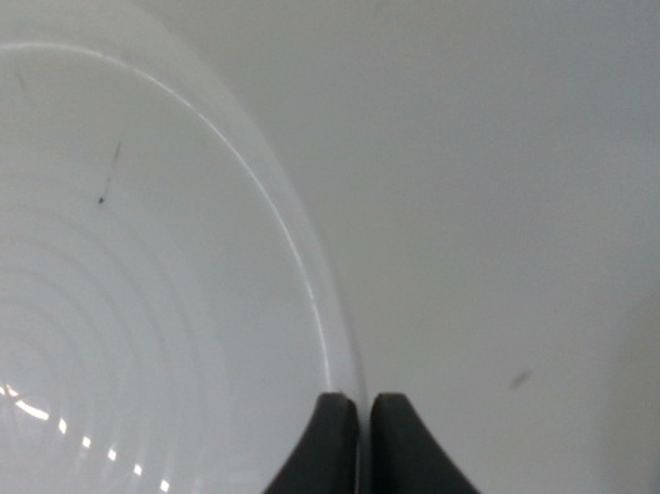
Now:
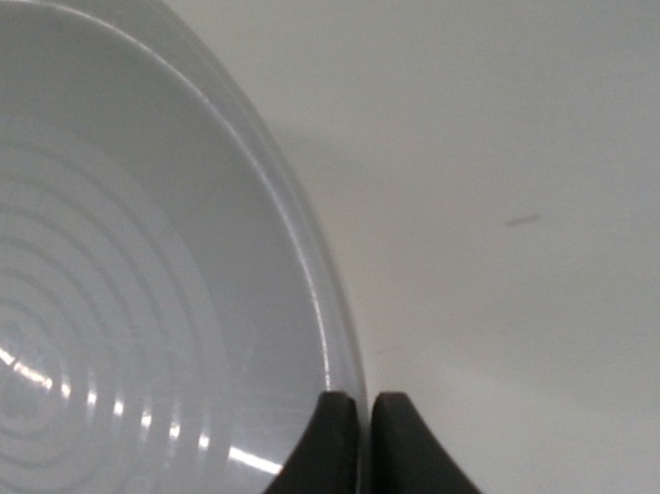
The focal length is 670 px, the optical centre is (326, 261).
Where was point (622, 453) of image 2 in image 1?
out of view
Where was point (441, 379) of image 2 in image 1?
out of view
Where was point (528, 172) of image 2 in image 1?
[507, 323]
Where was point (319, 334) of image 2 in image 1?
hidden
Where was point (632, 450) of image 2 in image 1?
out of view
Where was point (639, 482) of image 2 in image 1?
out of view
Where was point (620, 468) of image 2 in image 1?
out of view
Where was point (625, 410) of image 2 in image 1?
out of view
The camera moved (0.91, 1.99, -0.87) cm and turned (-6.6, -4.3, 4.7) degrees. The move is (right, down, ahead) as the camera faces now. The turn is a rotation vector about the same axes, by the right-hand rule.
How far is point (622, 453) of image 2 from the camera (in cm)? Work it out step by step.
In image 1: out of view, so can't triangulate
Depth: about 22.5 cm
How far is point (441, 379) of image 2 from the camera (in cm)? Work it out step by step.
In image 1: out of view, so can't triangulate
Depth: about 24.5 cm
